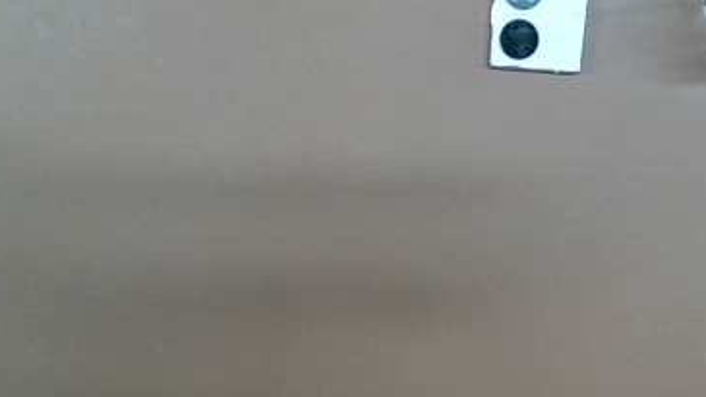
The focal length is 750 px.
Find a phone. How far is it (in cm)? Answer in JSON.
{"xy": [538, 16], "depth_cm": 61.3}
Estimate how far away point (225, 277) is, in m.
0.69
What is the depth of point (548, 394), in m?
0.68
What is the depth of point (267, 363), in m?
0.70
